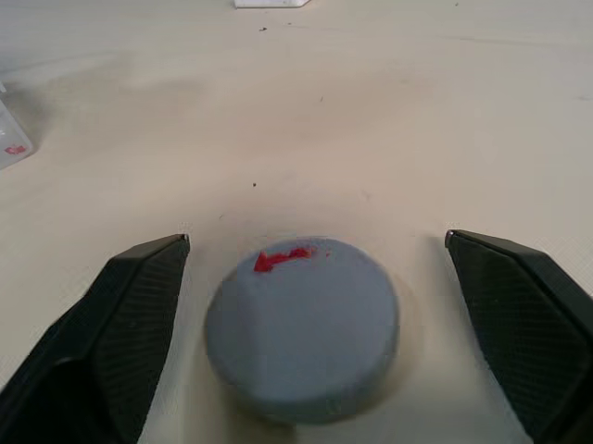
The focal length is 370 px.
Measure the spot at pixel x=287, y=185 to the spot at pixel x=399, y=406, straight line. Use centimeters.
8.9 centimeters
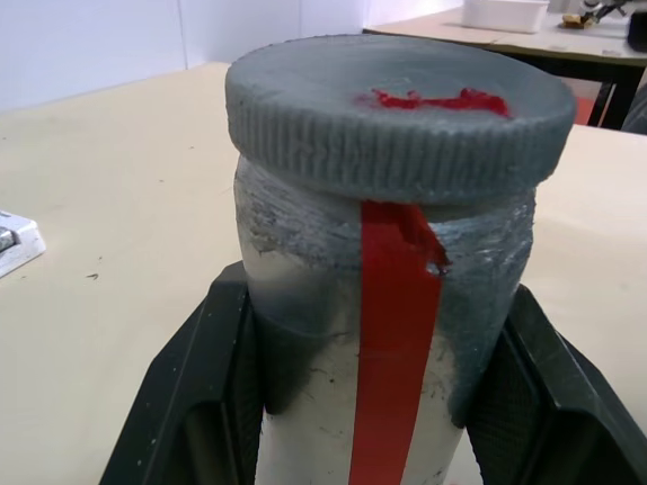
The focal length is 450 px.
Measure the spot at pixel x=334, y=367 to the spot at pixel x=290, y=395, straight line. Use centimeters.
1.2 centimeters
